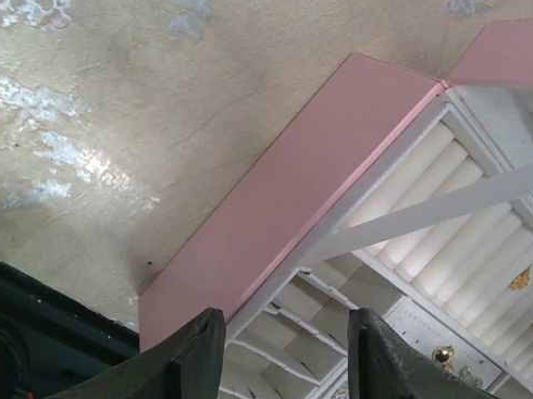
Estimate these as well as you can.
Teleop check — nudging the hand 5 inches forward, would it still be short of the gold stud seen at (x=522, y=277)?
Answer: No.
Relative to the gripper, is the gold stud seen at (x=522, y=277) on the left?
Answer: No.
